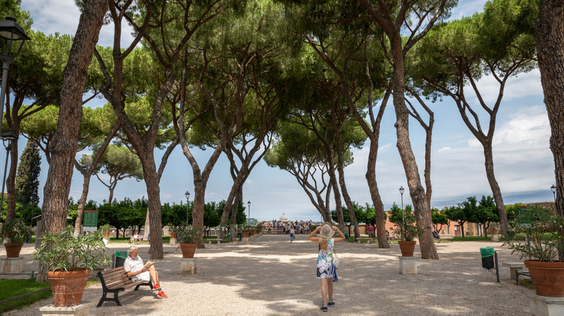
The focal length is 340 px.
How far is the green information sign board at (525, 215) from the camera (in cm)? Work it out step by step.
Edge pixels: (516, 216), (533, 216)
True span ≈ 23.9 cm
Apparent span = 533 - 516 = 17 px
Depth = focal length × true span / apparent span = 340 × 23.9 / 17 = 478.0 cm
